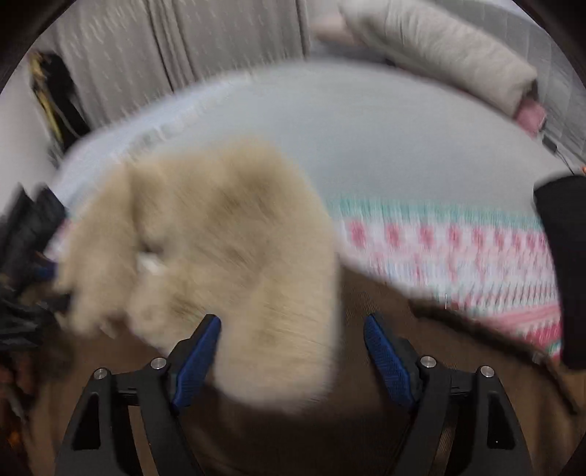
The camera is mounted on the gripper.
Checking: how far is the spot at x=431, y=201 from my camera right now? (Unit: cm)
17 centimeters

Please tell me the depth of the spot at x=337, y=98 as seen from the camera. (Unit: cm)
34 centimeters

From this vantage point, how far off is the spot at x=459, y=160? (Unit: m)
0.21 meters

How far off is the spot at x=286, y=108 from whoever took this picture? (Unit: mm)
318 millimeters

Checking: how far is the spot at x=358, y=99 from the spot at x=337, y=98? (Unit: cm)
4 centimeters

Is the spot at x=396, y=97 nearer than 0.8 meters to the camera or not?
Yes

